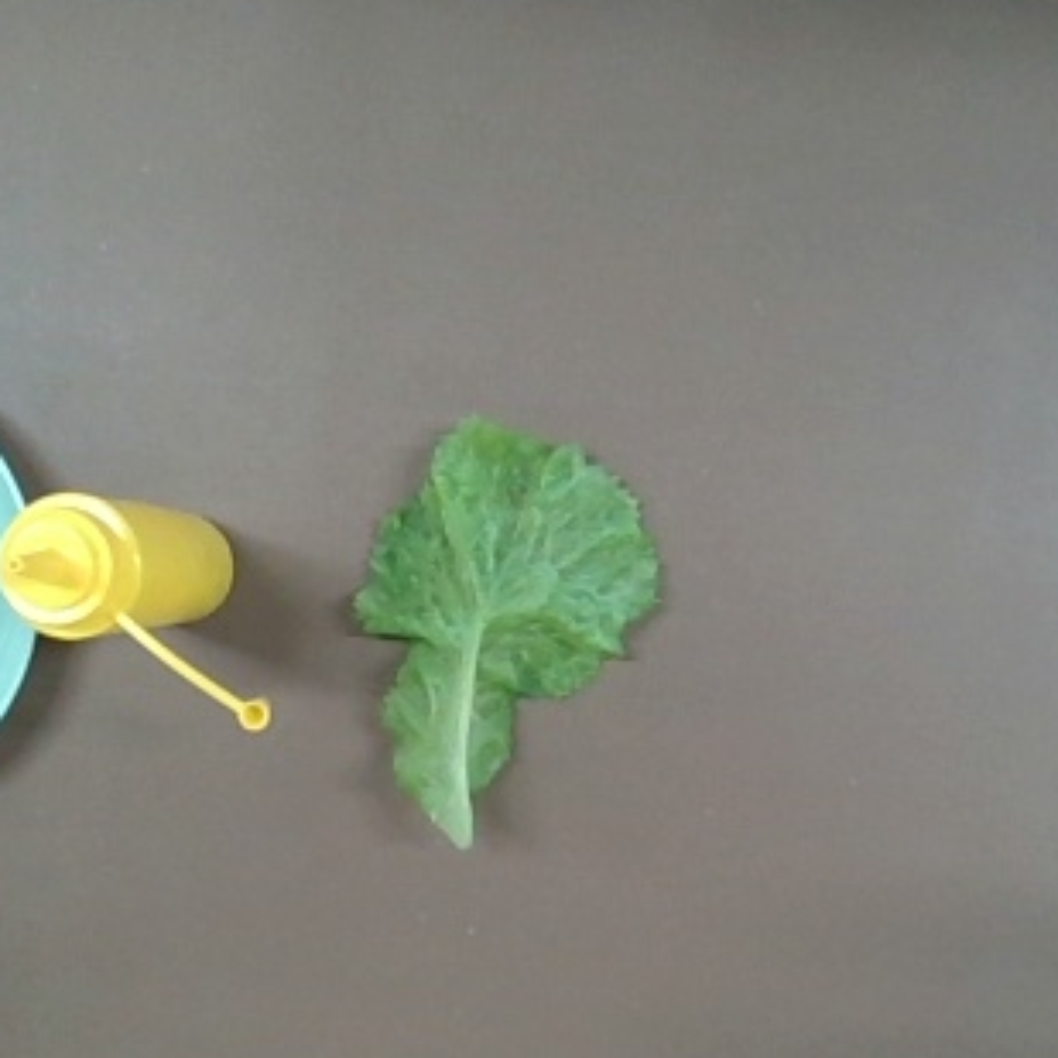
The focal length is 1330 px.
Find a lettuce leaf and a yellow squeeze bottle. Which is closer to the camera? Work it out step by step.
Lettuce leaf: at (515, 573), depth ≈ 55.0 cm
Yellow squeeze bottle: at (87, 566), depth ≈ 41.8 cm
Depths: 41.8 < 55.0
Closer to the camera: yellow squeeze bottle
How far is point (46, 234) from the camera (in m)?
0.562
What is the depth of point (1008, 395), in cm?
56.1
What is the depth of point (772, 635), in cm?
57.1
